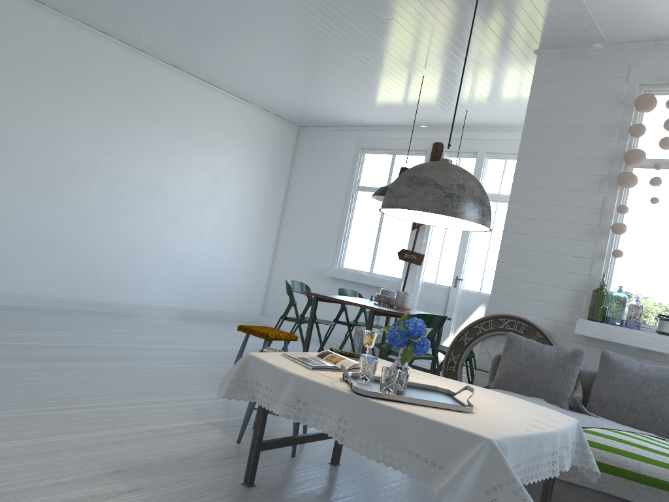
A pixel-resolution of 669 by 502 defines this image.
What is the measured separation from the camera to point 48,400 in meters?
3.87

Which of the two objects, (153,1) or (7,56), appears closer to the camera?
(153,1)

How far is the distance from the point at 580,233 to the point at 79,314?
6.07 metres

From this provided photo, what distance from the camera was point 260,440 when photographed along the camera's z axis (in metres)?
3.11

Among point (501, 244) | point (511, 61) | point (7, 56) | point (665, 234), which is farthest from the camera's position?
point (7, 56)

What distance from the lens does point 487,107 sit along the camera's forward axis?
7.52m

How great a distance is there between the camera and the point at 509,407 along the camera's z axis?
2964mm

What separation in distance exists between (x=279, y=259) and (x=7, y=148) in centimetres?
485

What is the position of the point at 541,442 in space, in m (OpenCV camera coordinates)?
(0.91, 0.80, 2.54)

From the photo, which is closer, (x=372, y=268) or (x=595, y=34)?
(x=595, y=34)

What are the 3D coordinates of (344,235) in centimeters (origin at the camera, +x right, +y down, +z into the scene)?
(17, -44, 975)

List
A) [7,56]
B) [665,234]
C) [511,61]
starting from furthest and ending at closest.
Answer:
[7,56] → [511,61] → [665,234]

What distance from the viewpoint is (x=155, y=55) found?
8.10m

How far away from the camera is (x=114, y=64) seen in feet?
25.5

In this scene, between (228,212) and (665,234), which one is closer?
(665,234)

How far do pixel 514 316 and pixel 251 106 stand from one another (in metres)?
6.19

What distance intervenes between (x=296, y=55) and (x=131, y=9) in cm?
193

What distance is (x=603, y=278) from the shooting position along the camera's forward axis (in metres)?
4.90

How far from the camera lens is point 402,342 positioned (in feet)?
9.73

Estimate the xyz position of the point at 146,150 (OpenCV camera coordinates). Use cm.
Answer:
(-271, -160, 835)

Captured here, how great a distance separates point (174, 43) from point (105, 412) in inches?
208

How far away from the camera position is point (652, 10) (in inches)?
177

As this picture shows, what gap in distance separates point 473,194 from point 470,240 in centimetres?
566
